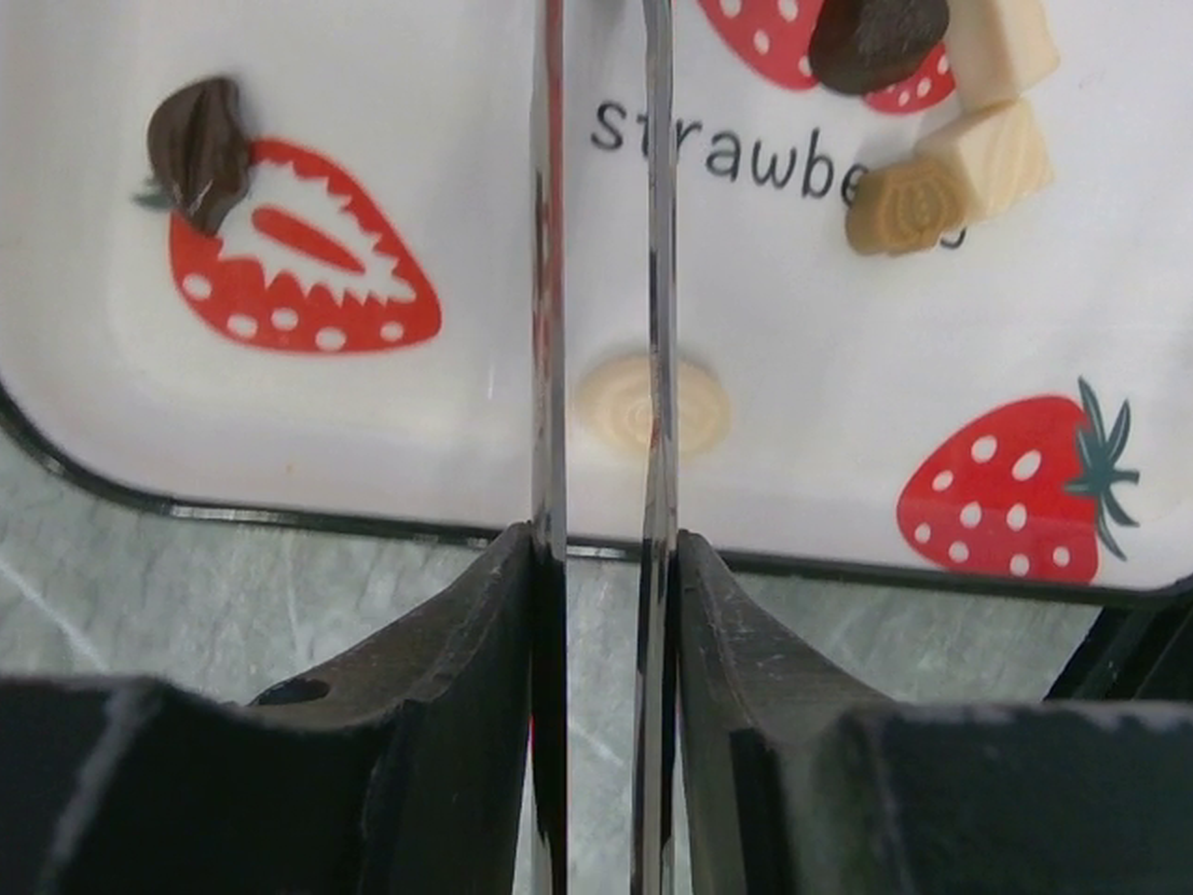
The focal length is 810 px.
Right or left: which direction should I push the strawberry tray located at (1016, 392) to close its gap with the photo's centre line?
left
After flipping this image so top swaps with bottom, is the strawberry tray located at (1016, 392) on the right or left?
right
